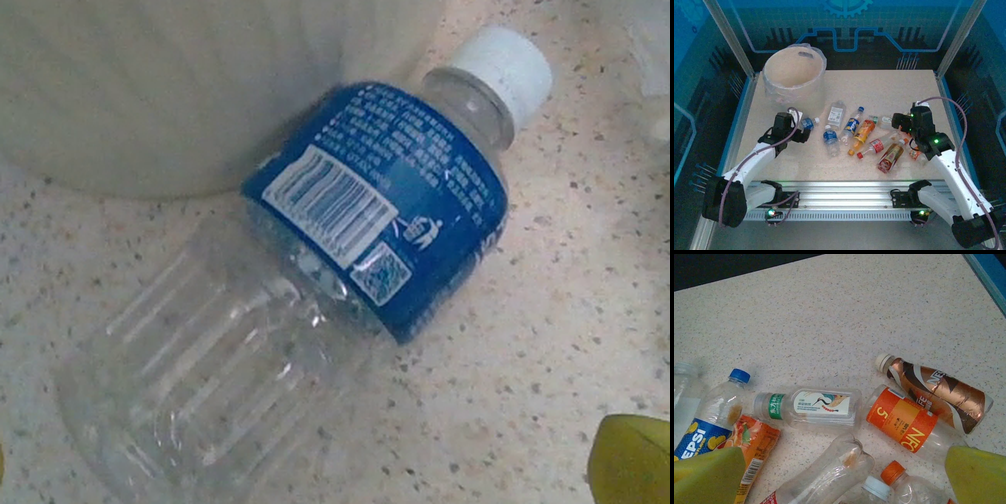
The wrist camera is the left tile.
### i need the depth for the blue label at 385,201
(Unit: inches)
6 in

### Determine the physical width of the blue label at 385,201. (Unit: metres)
0.06 m

